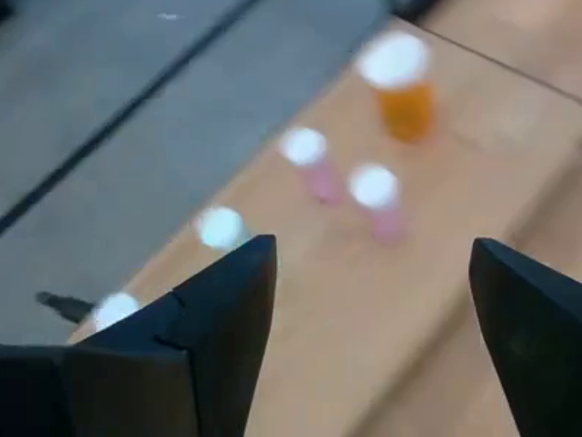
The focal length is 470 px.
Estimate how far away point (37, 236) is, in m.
1.51
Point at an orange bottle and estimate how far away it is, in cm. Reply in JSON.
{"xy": [395, 57], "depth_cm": 31.5}
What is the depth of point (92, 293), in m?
1.35
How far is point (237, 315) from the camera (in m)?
0.08
